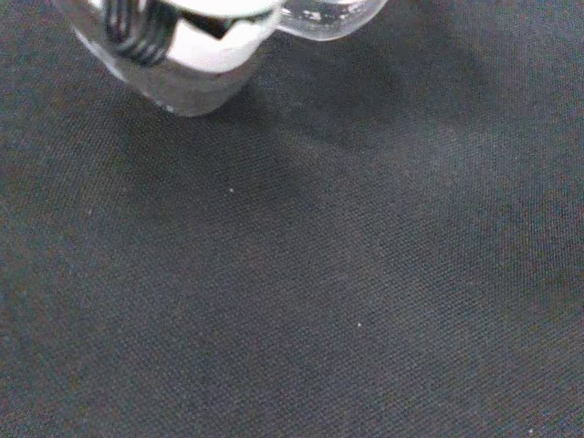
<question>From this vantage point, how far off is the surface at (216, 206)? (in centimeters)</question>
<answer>11.8 cm, roughly.</answer>
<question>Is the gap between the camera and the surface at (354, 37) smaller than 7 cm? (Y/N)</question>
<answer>N.</answer>
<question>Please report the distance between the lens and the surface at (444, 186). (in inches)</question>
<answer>5.2 in or so.</answer>
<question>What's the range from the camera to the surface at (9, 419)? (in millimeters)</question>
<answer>95 mm or so.</answer>
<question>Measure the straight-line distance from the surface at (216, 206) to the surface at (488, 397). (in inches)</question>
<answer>2.6 in or so.</answer>
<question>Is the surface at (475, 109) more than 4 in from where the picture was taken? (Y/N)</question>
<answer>Y.</answer>
